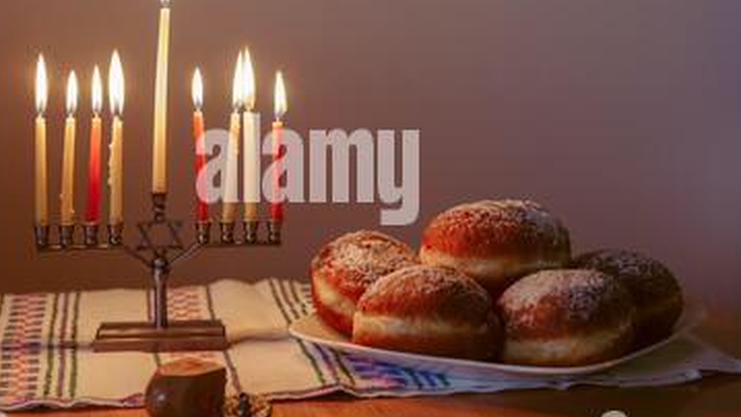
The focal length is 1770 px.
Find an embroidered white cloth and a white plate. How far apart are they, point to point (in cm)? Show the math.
Embroidered white cloth: pixel (254, 360), depth ≈ 105.8 cm
White plate: pixel (475, 368), depth ≈ 98.8 cm
Offset across the image ≈ 12.5 cm
Depth offset = 105.8 − 98.8 = 7.0 cm
Straight-line distance = √(offset across the image² + depth offset²) = √(12.5² + 7.0²) = 14.3 cm
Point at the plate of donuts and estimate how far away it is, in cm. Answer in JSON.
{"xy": [492, 296], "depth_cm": 104.3}
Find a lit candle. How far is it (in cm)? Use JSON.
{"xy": [162, 85], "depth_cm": 111.1}
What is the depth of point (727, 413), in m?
0.96
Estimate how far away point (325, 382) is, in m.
1.00
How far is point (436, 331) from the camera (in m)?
1.00
